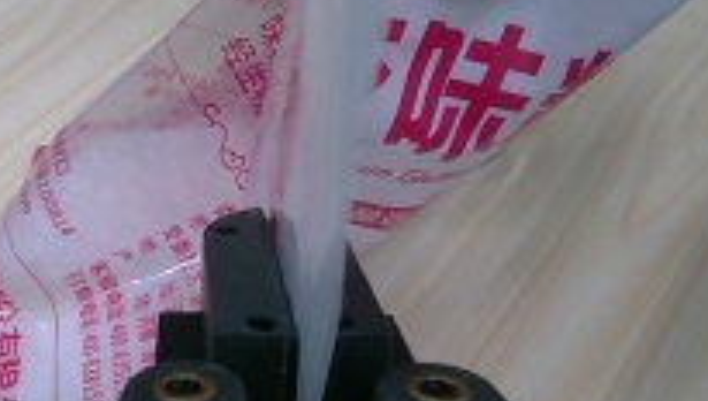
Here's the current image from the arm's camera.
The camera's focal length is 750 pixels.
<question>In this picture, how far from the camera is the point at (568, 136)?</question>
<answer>The camera sees the point at (568, 136) at a depth of 10.1 in.</answer>
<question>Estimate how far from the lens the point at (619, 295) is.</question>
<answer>From where the picture was taken, the point at (619, 295) is about 8.6 in away.</answer>
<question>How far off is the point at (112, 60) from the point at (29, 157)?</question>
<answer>The estimated distance from the point at (112, 60) to the point at (29, 157) is 2.0 in.</answer>
